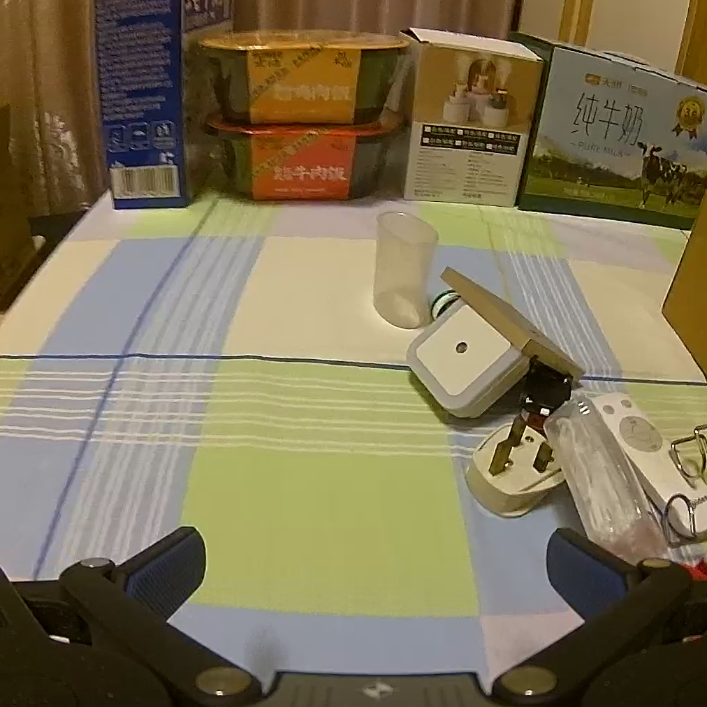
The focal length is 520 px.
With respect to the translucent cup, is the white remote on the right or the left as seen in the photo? right
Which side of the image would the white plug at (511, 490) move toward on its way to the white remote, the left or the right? right
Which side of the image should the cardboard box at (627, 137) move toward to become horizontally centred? left
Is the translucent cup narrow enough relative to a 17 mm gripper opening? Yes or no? no
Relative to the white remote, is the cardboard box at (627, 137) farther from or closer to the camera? farther
